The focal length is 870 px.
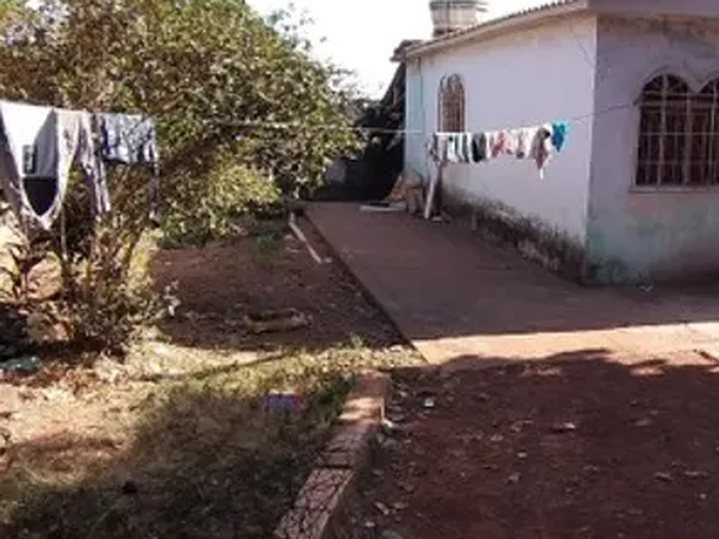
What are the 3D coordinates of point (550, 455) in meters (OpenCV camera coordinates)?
(1.13, 1.10, 5.02)

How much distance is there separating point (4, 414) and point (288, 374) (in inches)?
72.7

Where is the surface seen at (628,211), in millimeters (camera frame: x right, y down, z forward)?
(3044, -662, 9559)

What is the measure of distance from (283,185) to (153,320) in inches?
65.7

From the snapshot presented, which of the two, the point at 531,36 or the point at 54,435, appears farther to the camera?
the point at 531,36

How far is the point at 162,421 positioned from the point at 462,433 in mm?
1887

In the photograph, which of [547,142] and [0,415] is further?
[547,142]

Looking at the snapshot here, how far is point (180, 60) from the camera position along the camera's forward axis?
7.19m

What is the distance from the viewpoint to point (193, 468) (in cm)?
494

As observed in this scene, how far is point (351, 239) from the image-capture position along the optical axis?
542 inches

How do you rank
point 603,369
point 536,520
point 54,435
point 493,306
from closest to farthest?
1. point 536,520
2. point 54,435
3. point 603,369
4. point 493,306

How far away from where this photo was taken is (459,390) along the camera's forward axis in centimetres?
626

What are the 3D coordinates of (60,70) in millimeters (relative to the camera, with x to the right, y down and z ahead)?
(-2148, -1456, 6907)

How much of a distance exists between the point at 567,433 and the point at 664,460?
2.20 ft

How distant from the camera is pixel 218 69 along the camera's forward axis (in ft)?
23.6

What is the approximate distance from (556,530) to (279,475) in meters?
1.48

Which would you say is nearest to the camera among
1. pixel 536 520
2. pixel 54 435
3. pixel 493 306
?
pixel 536 520

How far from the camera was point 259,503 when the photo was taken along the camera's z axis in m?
4.41

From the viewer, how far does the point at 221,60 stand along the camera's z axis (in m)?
7.20

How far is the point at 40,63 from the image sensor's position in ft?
22.5

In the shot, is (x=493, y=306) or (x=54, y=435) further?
(x=493, y=306)

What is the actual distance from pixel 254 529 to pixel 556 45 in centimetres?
778

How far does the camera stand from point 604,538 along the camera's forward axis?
4.04 metres
